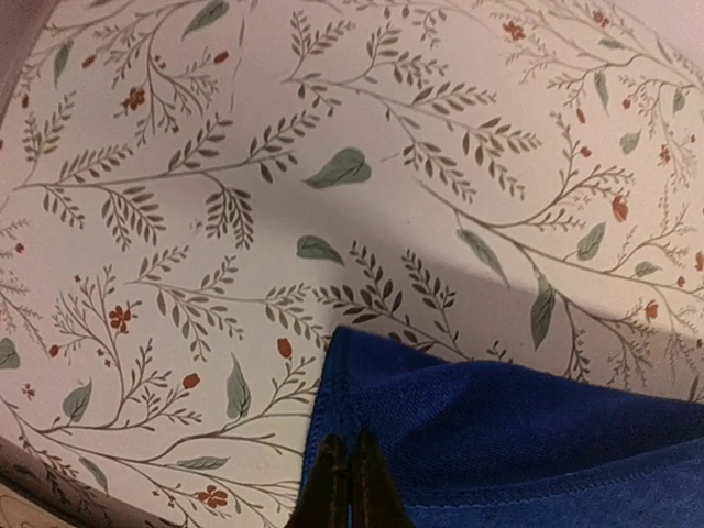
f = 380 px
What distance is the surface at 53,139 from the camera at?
0.159 m
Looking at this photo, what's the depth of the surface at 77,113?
0.161 m
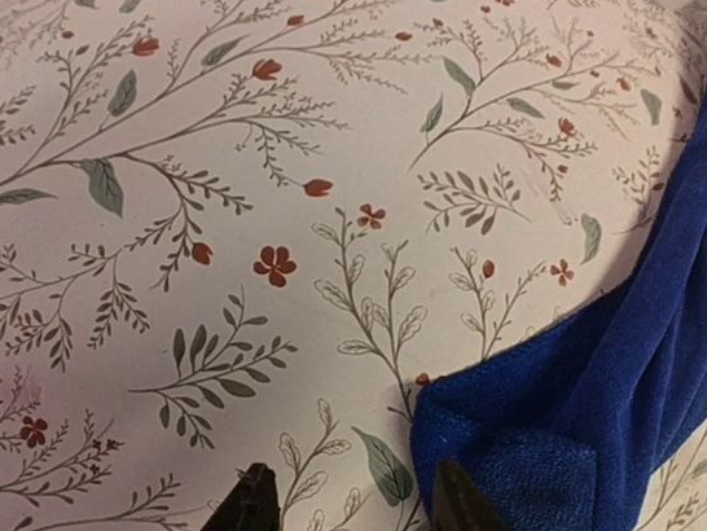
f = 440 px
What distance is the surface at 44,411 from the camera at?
0.146 m
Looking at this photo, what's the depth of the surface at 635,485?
0.139 m
